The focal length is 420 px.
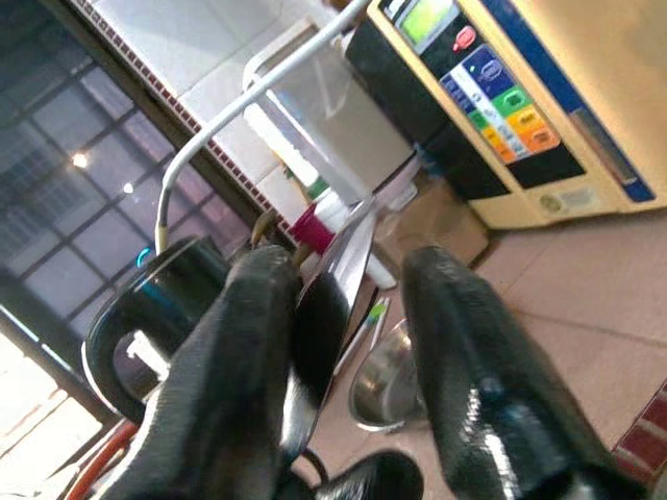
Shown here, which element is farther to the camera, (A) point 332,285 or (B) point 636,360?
(B) point 636,360

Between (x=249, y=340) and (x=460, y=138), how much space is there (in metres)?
0.388

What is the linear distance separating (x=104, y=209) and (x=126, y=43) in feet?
1.451

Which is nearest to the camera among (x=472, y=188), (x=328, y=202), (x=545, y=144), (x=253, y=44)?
(x=545, y=144)

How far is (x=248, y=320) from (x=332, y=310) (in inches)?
0.87

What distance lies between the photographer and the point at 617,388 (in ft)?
0.779

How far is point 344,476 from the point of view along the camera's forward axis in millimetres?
117

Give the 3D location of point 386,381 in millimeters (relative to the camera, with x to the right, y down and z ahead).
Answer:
(52, 136, 411)

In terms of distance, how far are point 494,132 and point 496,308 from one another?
33.4cm

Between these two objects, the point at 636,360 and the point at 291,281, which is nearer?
the point at 291,281

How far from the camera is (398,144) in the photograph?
491 mm

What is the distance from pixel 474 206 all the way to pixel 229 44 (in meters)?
0.679

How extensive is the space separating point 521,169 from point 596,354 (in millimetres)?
172

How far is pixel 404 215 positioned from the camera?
0.459 m

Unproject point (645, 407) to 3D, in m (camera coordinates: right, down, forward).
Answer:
(0.166, 0.086, 0.218)

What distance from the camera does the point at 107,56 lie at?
0.862 meters

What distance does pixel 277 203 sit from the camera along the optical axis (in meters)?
0.909

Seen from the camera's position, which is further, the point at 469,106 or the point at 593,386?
the point at 469,106

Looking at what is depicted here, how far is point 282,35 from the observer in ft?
1.515

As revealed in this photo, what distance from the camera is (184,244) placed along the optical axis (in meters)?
0.487

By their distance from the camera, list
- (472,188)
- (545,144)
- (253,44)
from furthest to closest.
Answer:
(253,44), (472,188), (545,144)

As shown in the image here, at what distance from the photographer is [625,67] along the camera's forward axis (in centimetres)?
27.3

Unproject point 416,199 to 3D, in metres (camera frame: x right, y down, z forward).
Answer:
(0.092, -0.052, 0.460)
